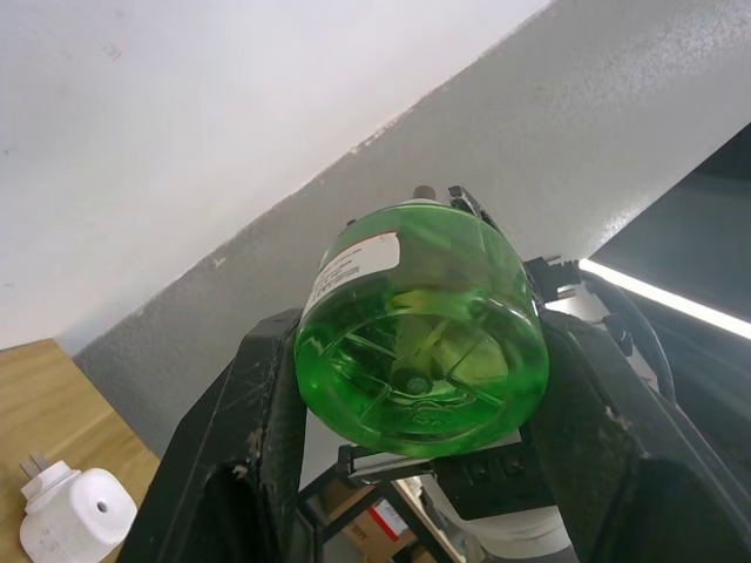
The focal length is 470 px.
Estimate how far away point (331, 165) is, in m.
0.651
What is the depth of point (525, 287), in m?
0.080
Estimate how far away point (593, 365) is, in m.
0.068
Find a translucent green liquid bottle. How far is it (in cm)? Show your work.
Location: (420, 354)
Endpoints: (295, 363), (532, 302)
Span in the image = √((532 - 295)² + (363 - 302)²) = 245 px
Actual span ≈ 4.0 cm
Distance from the camera = focal length × actual span / span in the image = 470 × 4.0 / 245 = 7.7 cm
